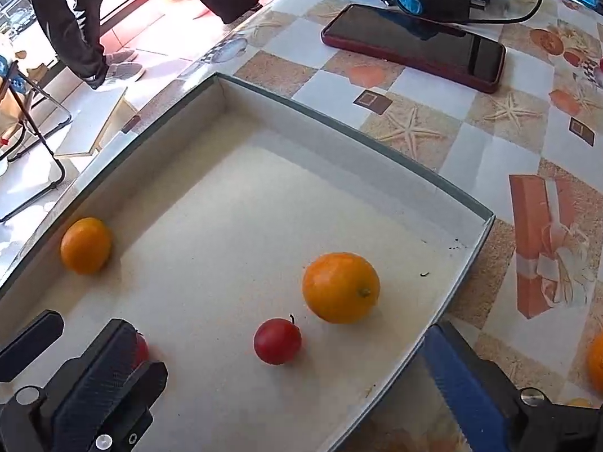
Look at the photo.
### Do you know how wide the orange at x=342, y=285 is (cm)? Digits only.
3.4

### how wide would u say the small red fruit at x=276, y=339 is
Give it in cm. Digits only.
2.2

### hey which is further back, the phone at x=455, y=54 or the small red fruit at x=276, y=339
phone

